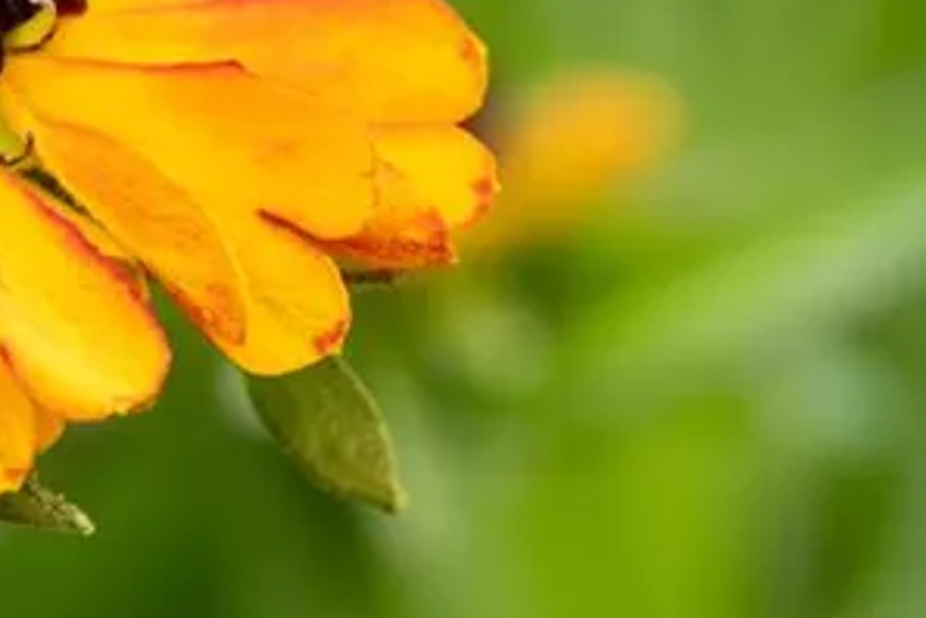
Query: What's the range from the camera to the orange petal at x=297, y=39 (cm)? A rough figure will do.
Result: 20
